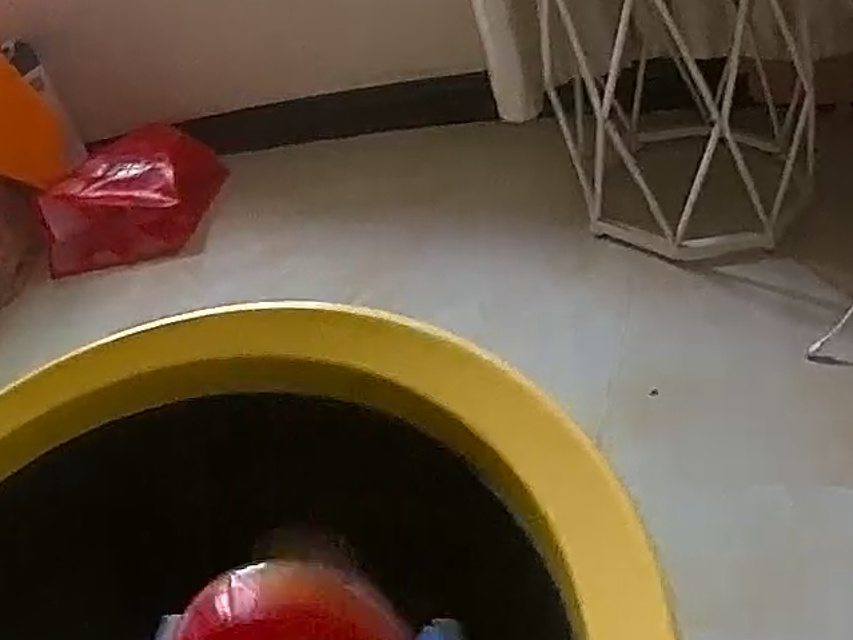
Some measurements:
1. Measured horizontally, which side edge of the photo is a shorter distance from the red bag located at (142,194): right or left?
left
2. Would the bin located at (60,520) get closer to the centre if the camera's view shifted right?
no
